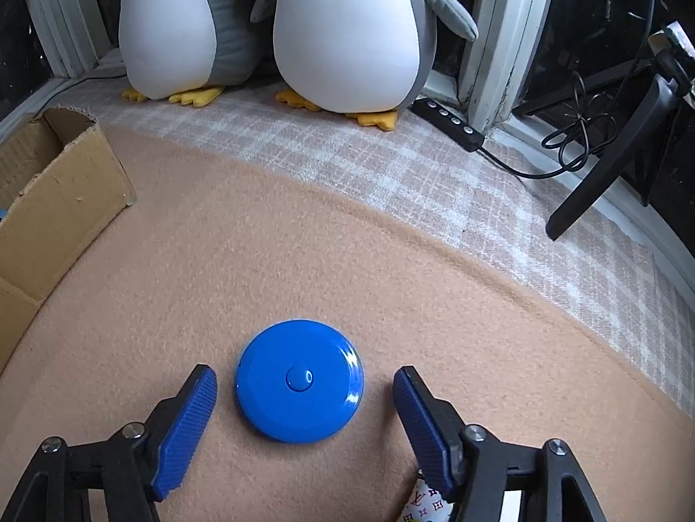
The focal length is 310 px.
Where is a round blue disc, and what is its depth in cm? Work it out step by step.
Position in the image: (300, 373)
Edge pixels: (240, 361), (359, 401)
Size in the image = √((359 − 240)² + (401 − 361)²) = 126 px
Physical size ≈ 4.9 cm
Distance from the camera = focal length × physical size ÷ size in the image = 310 × 4.9 ÷ 126 = 12.1 cm
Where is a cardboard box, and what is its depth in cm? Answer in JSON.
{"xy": [59, 180], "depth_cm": 12.0}
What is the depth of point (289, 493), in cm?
10.4
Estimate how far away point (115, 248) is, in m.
0.164
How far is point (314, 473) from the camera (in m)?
0.108
